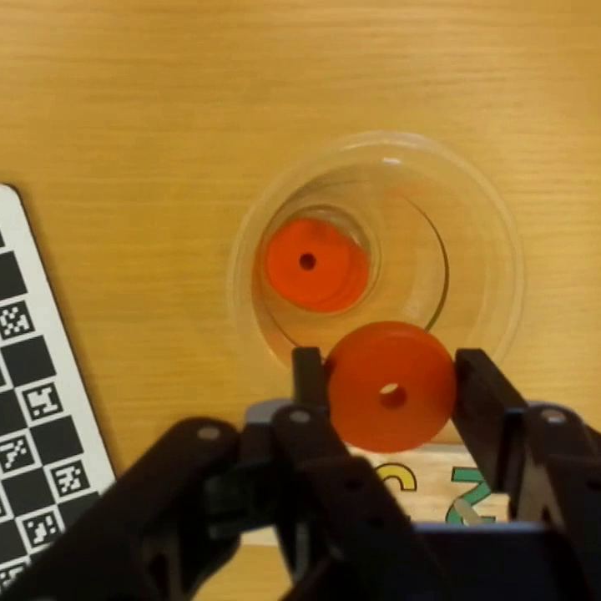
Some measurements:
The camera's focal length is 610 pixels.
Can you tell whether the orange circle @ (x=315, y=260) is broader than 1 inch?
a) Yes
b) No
a)
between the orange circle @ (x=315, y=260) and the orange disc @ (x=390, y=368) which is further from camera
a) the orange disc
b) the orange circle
b)
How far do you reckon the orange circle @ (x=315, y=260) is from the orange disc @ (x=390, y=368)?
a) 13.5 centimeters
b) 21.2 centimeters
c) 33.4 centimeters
a)
